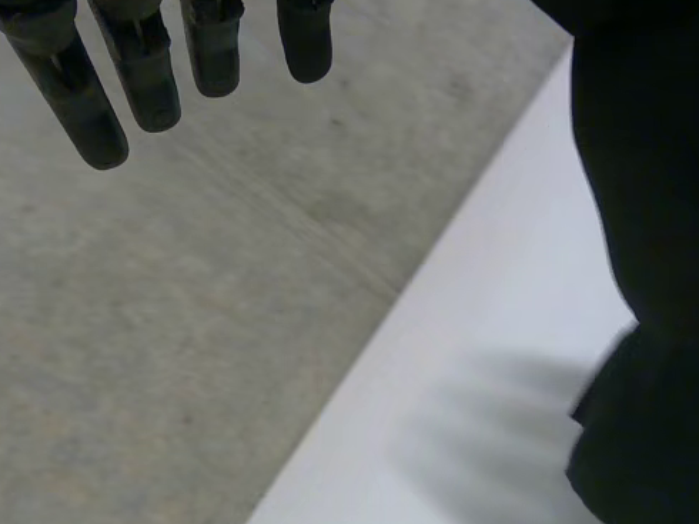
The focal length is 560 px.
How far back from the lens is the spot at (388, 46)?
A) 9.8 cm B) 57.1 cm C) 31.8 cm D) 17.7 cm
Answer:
B) 57.1 cm
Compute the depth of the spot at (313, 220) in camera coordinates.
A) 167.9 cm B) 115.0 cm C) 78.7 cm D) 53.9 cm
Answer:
D) 53.9 cm
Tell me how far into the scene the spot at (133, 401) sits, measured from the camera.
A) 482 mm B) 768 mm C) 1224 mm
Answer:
A) 482 mm
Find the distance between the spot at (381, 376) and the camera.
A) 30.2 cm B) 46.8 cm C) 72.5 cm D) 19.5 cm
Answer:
B) 46.8 cm
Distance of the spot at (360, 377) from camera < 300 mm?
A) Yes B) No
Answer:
B) No
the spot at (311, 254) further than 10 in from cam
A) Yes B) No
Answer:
A) Yes
